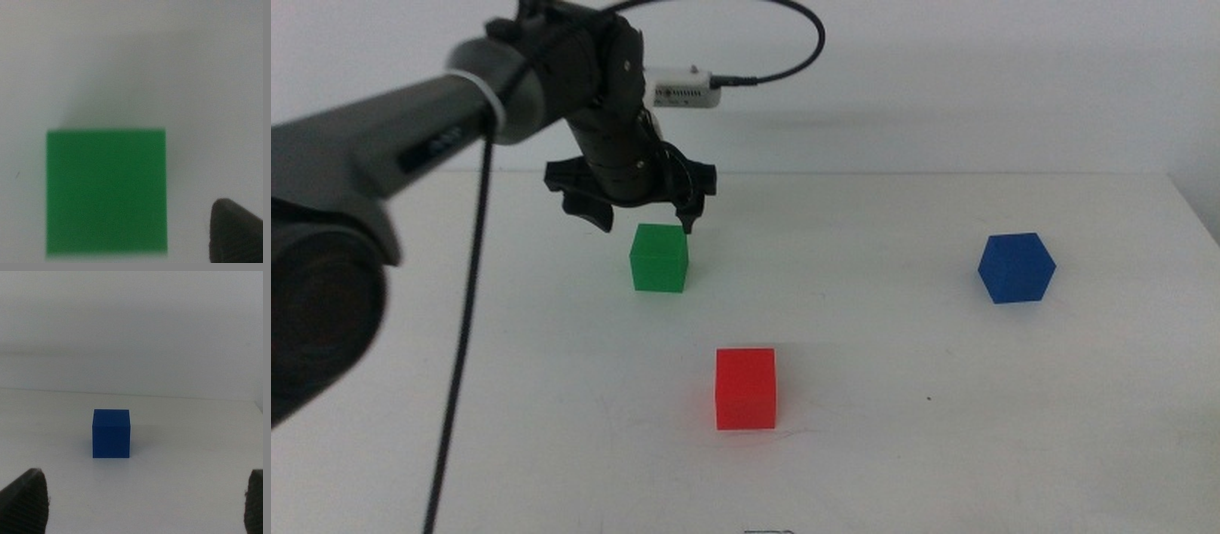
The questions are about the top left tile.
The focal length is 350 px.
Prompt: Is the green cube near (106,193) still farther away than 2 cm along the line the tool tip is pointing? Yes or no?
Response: Yes

